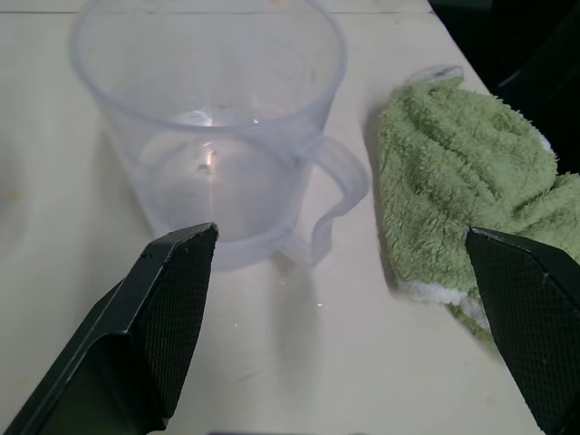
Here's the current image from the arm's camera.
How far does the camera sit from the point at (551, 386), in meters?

~0.067 meters

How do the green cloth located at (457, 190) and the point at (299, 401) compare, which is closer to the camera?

the point at (299, 401)

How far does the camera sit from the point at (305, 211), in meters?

~0.209 meters

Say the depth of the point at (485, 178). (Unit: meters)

~0.199 meters

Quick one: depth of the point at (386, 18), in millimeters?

~342 millimeters

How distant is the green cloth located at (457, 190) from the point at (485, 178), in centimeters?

~2.1 centimeters

